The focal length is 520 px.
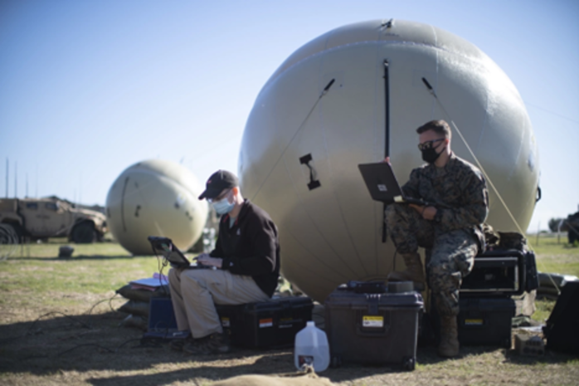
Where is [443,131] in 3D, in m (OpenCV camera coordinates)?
(1.21, -0.48, 4.08)

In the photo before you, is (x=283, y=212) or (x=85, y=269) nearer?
(x=283, y=212)

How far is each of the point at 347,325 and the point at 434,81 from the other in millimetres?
2424

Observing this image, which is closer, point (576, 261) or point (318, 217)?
point (318, 217)

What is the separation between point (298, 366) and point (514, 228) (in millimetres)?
2886

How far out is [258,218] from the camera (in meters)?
4.15

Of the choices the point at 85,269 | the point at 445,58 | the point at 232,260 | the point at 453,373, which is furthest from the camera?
the point at 85,269

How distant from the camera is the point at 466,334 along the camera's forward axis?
13.4 ft

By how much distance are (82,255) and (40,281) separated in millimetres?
7652

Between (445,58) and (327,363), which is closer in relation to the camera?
(327,363)

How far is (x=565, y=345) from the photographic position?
3799mm

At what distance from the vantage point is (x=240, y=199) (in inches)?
170

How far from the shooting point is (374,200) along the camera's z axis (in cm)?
445

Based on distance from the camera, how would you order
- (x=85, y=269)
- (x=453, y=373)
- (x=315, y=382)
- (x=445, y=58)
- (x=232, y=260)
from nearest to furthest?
(x=315, y=382)
(x=453, y=373)
(x=232, y=260)
(x=445, y=58)
(x=85, y=269)

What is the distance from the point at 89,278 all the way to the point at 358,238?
6.16 metres

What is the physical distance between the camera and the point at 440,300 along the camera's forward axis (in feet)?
12.4

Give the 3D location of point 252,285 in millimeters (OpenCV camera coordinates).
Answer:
(-297, 747, 4172)

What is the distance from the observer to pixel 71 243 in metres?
22.8

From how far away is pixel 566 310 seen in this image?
384cm

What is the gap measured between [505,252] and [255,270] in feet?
6.69

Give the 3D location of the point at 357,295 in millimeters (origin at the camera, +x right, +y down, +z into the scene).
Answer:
(469, 705, 3555)

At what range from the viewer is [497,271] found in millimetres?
4371

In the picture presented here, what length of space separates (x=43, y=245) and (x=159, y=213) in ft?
30.3
